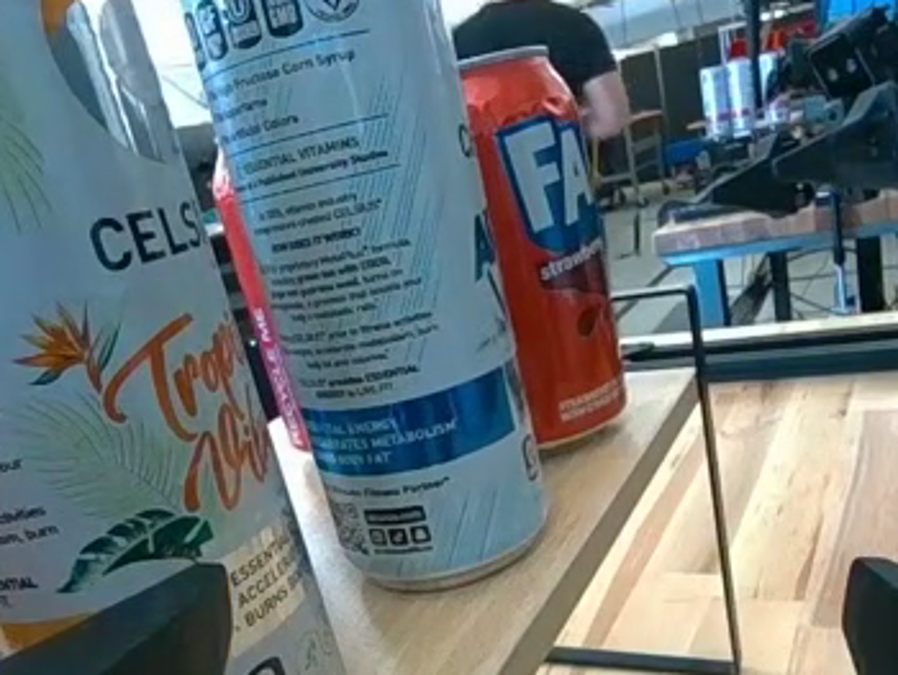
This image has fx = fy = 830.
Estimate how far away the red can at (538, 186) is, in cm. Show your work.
Actual size ≈ 11.8 cm
Edge pixels: (511, 50), (587, 432)
Size in the image = √((587 - 511)² + (432 - 50)²) = 389 px
Depth = focal length × actual size / size in the image = 830 × 11.8 / 389 = 25.2 cm
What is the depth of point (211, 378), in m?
0.13
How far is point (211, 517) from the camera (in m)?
0.13
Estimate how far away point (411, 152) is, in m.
0.18
